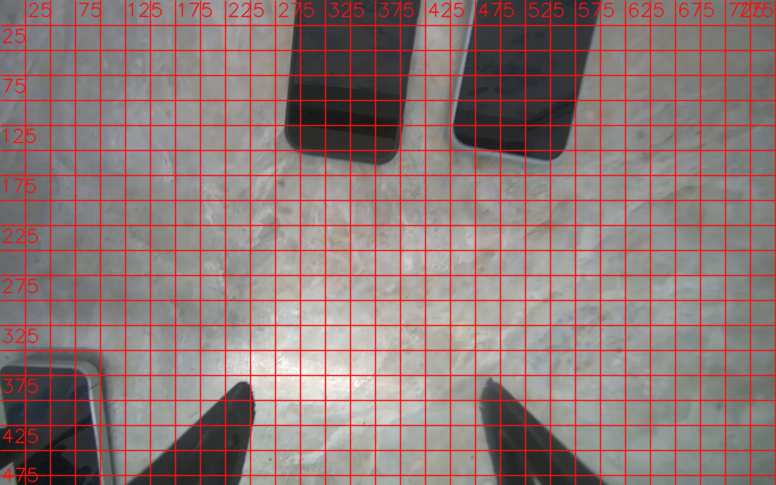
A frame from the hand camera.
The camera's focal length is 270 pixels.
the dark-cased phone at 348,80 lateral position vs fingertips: 0.9 cm to the left
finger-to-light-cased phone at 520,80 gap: 18.2 cm
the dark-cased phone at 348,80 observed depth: 16.8 cm
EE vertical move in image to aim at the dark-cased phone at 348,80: up
